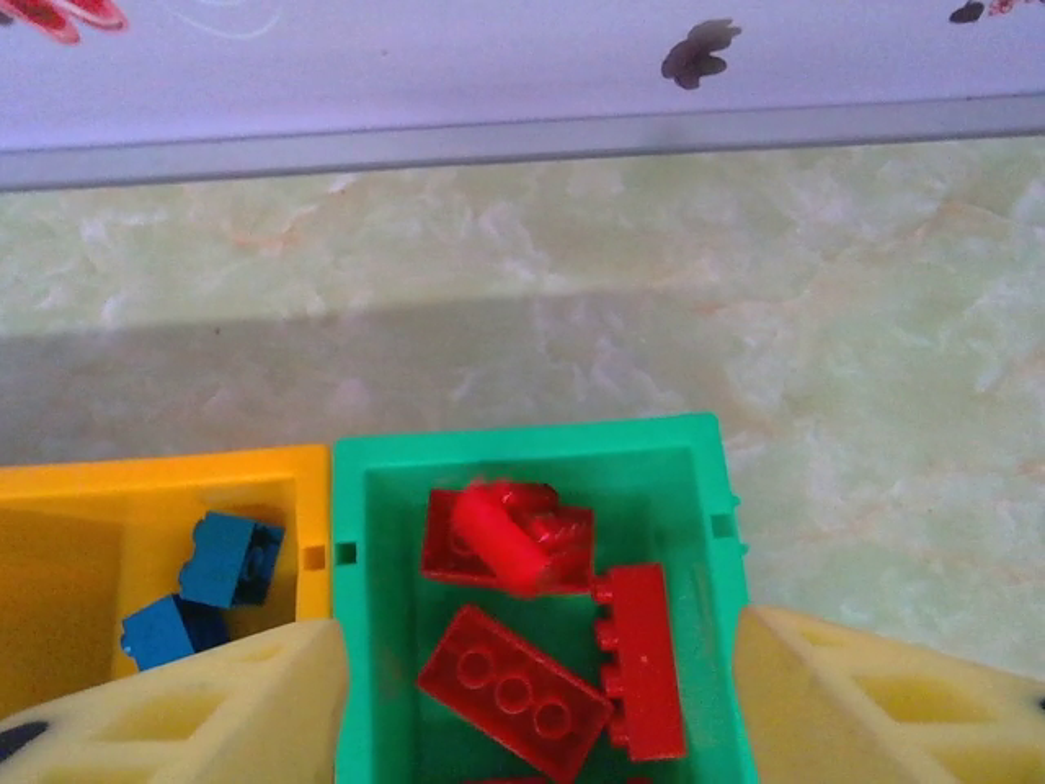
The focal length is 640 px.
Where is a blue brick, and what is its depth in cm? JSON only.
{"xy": [231, 570], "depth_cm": 22.9}
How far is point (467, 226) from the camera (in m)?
0.30
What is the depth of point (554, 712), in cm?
22.4
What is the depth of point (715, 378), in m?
0.28
